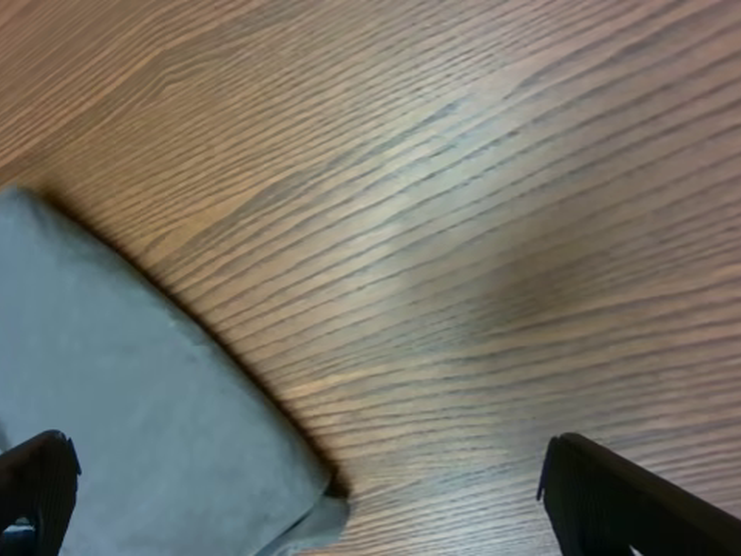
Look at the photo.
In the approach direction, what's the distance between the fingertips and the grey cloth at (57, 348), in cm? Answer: Roughly 21.9 centimeters ahead of the tips.
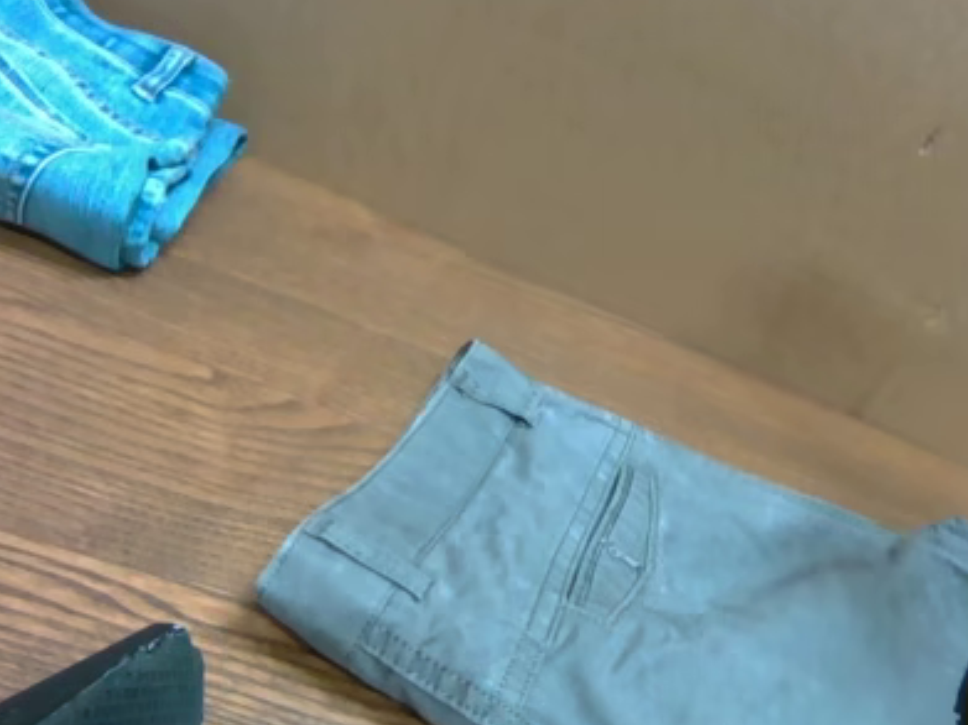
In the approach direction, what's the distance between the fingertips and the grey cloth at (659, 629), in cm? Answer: Roughly 19.2 centimeters ahead of the tips.
